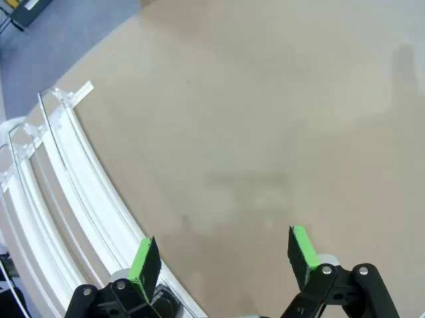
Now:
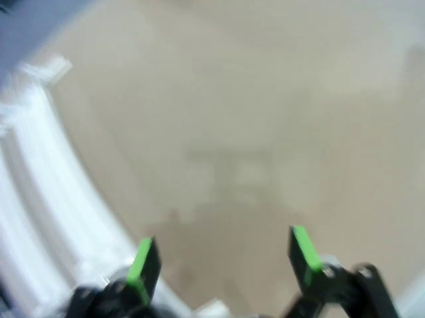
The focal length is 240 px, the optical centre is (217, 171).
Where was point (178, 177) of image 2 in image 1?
[199, 195]
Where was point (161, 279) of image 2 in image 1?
[181, 289]
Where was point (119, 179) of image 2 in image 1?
[144, 196]
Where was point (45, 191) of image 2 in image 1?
[73, 206]
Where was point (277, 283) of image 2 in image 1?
hidden
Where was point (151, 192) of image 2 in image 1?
[174, 209]
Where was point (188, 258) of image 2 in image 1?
[207, 270]
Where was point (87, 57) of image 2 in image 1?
[113, 83]
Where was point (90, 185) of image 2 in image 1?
[117, 202]
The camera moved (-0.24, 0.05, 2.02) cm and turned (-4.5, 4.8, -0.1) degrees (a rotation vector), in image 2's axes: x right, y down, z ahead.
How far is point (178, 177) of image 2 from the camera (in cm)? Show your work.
Same point in image 1: (199, 195)
Lens distortion: small
With the camera's turn undone = (199, 195) rotated by (4.5, -4.8, 0.1) degrees = (179, 176)
Parallax in x = 179 - 178 = 1 px, too small to triangulate
Depth ≈ 23.4 cm
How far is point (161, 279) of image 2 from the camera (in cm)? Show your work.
Same point in image 1: (181, 289)
Lens distortion: too large to triangulate
Depth ≈ 22.8 cm
